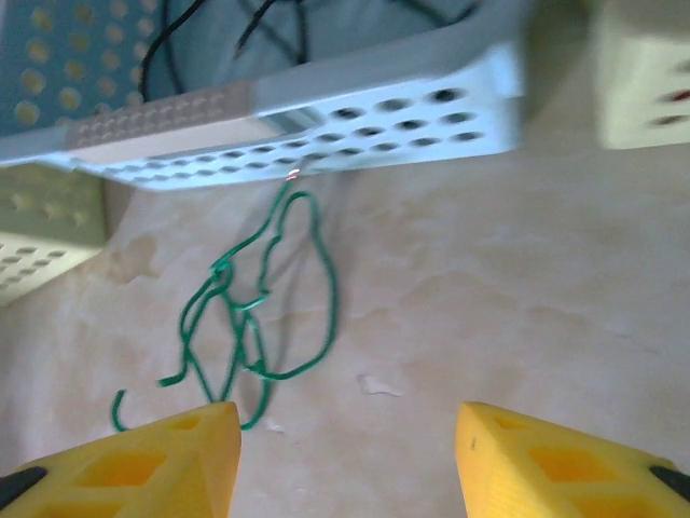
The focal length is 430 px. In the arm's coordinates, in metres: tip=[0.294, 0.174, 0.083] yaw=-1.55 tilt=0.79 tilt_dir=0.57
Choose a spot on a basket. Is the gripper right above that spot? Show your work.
Basket: at (377, 78)
Spot straight below the gripper: (438, 393)
Offset right in the picture ≈ 0.015 m, ignoring height (the point only appears left of the landing spot because of the viewpoint)
Offset up in the picture ≈ 0.073 m
Picture right, in the arm's axes = (cos(yaw), sin(yaw)) = (cos(-1.55), sin(-1.55)) = (0.021, -1.000)
Picture up, in the arm's axes = (-sin(yaw), cos(yaw)) = (1.000, 0.021)
Move = offset right × picture right + offset up × picture up = 0.015 × (0.021, -1.000) + 0.073 × (1.000, 0.021) = (0.073, -0.013) m
Goal = tip + move = (0.294, 0.174) + (0.073, -0.013) = (0.367, 0.161) m
Length of the move = √(0.073² + (-0.013)²) = 0.074 m
Lined up (within 0.02 m)? 0.074 ≥ 0.02, so no
